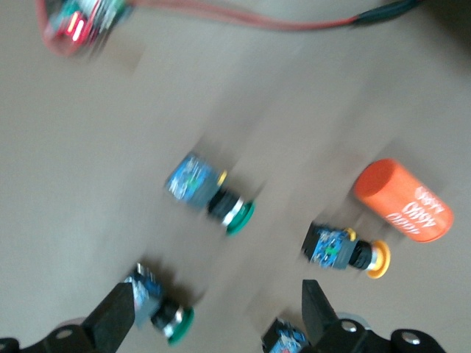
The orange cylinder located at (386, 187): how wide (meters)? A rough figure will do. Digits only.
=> 0.05
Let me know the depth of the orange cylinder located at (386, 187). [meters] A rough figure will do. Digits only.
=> 0.25
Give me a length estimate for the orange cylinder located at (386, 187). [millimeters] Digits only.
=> 91
